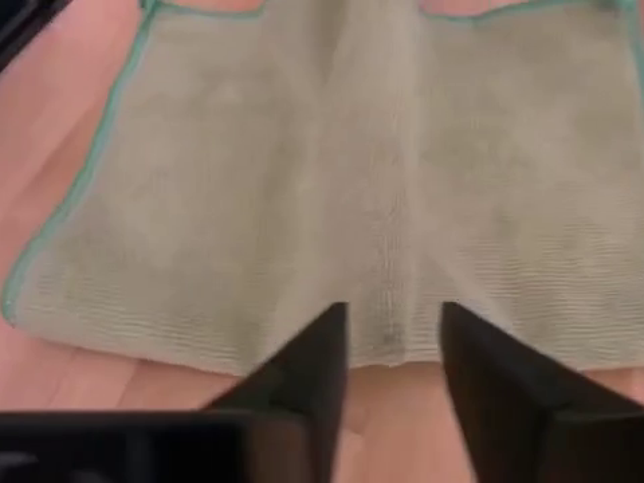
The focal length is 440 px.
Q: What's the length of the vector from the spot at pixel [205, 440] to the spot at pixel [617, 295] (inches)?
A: 7.5 in
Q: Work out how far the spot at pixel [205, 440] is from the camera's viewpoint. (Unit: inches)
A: 1.4 in
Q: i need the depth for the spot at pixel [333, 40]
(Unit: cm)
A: 24.4 cm
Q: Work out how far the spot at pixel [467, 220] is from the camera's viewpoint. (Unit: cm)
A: 19.1 cm
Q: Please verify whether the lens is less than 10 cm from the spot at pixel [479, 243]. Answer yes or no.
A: no
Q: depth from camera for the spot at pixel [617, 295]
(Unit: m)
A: 0.172 m
